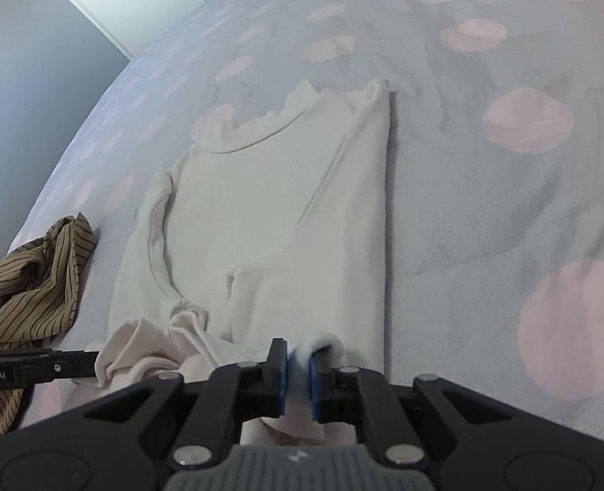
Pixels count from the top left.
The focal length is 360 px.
(1) Tell me the distance from the camera to the surface at (375,393). In m, please.
Solution: About 0.079 meters
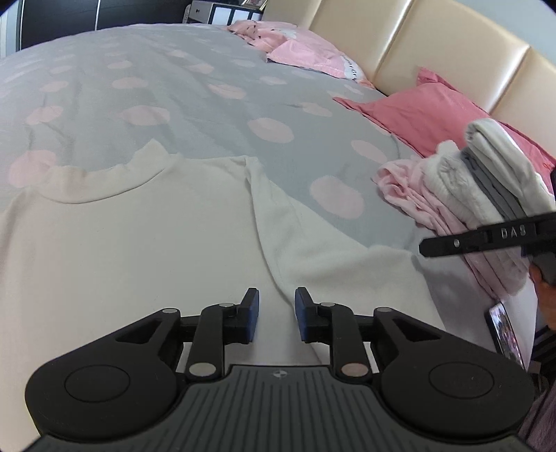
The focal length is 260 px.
(2) Tell me the distance from the camera to the surface at (124,198). In m, please.
Solution: About 0.195 meters
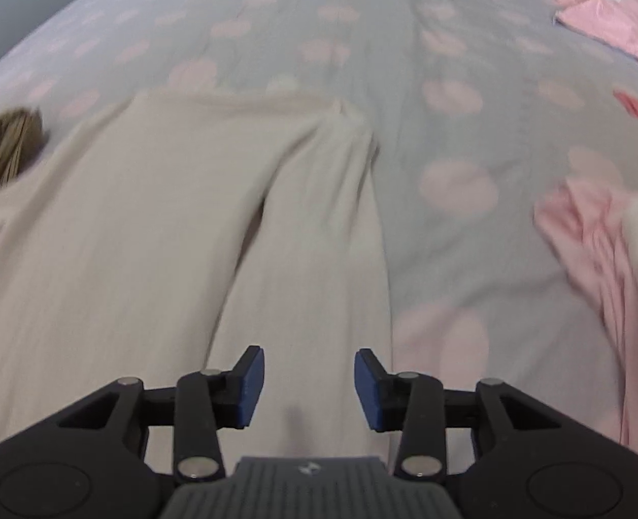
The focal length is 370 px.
(3) Tell me the distance from the camera to the surface at (39,239). In m, please.
Solution: About 0.303 meters
